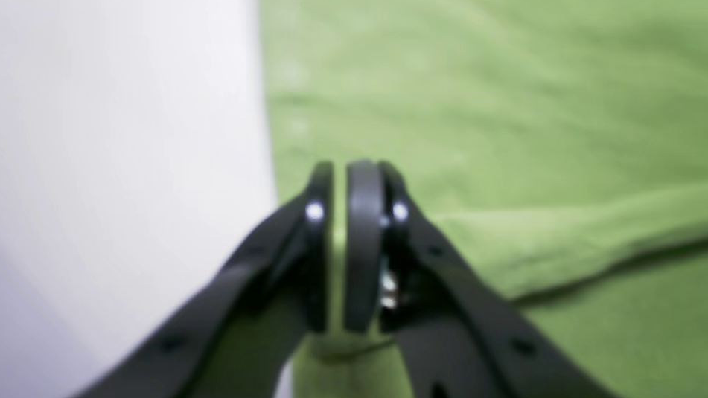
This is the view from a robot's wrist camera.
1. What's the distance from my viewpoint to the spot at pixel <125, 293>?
197mm
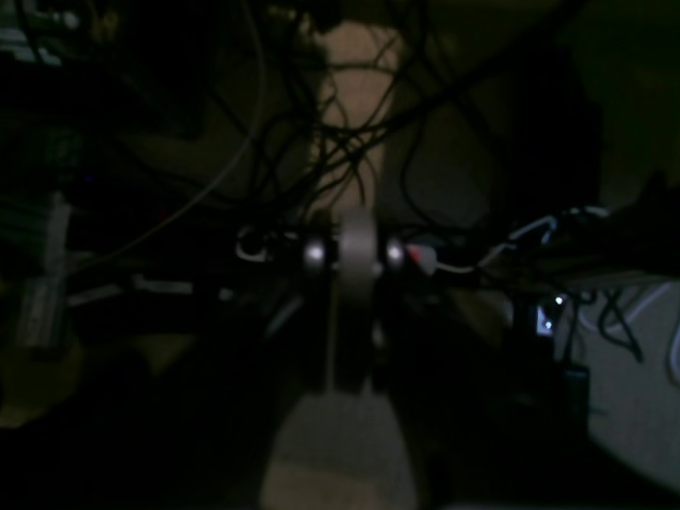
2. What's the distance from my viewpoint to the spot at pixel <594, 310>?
507mm
